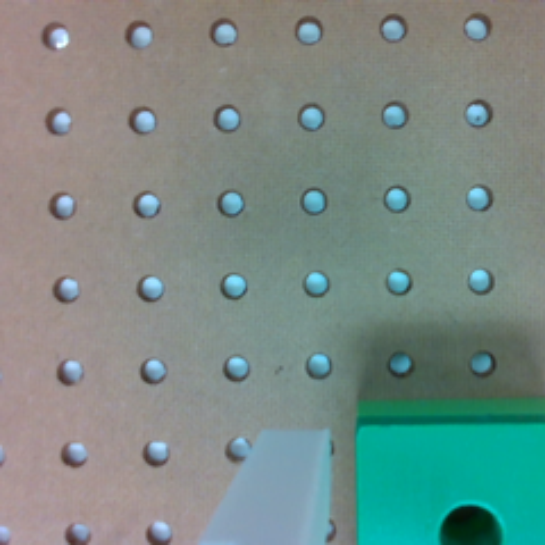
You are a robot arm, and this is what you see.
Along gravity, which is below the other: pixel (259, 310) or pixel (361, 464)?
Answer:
Pixel (259, 310).
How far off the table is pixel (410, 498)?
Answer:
3.1 cm.
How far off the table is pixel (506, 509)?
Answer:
3.1 cm.
